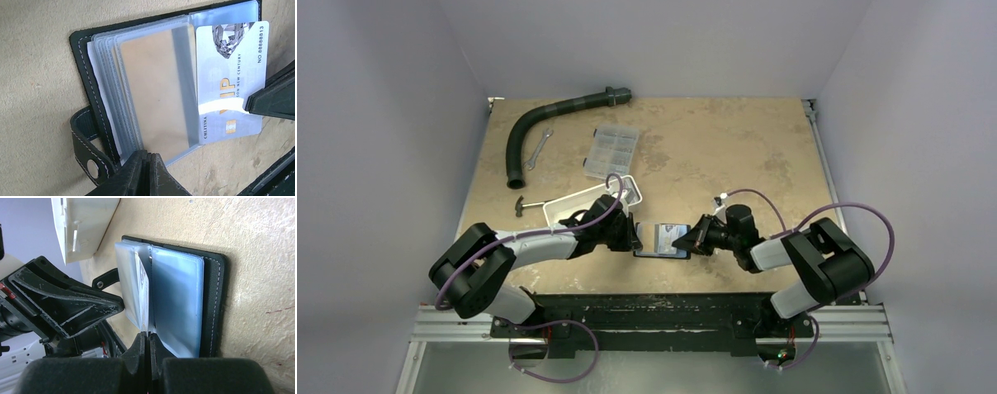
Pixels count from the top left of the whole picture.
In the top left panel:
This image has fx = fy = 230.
The length of the silvery credit card near (x=231, y=69) is about 3.3 inches.
